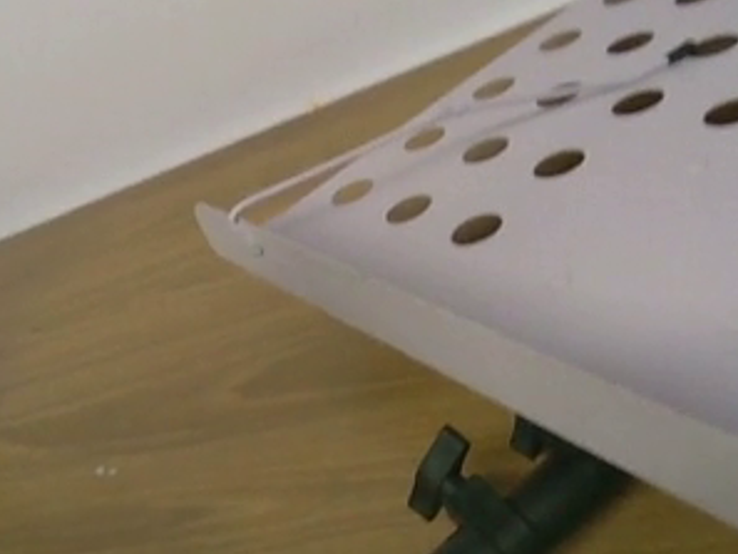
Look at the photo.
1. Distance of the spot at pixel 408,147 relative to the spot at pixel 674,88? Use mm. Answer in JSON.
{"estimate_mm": 115}
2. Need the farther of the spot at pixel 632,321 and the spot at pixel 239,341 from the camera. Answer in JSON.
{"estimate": "spot at pixel 239,341"}
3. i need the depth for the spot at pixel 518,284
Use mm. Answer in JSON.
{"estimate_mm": 321}
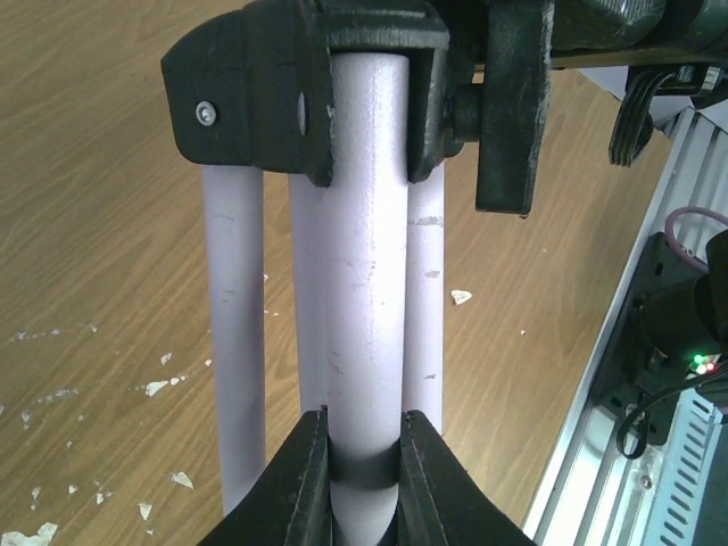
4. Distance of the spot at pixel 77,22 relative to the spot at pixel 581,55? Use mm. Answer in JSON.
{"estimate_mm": 415}
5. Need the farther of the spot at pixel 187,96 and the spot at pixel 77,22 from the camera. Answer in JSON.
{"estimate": "spot at pixel 77,22"}
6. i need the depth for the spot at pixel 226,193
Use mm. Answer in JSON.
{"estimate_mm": 88}
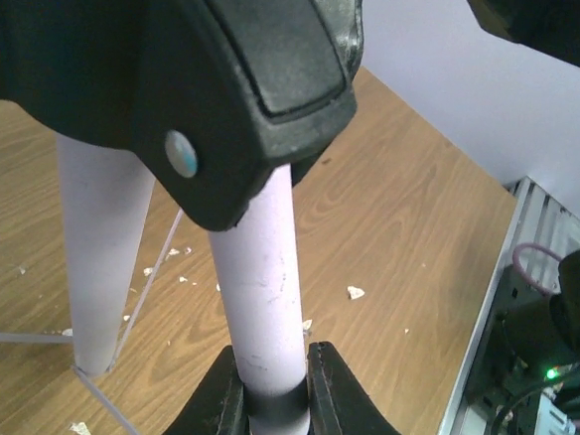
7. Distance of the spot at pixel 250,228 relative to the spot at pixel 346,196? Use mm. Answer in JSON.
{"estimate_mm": 373}
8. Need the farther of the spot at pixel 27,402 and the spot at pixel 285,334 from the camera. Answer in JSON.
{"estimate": "spot at pixel 27,402"}
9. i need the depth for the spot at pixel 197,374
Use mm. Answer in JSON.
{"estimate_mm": 263}
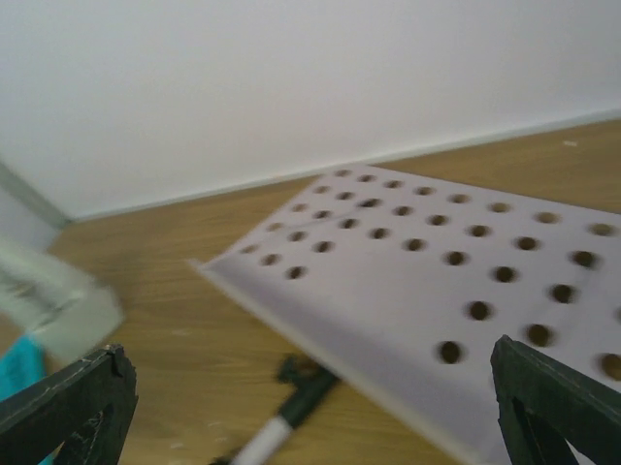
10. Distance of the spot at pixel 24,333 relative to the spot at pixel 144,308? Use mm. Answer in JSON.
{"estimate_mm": 250}
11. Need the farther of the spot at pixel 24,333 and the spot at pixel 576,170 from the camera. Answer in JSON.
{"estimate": "spot at pixel 24,333"}
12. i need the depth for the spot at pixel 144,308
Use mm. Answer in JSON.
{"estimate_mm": 529}
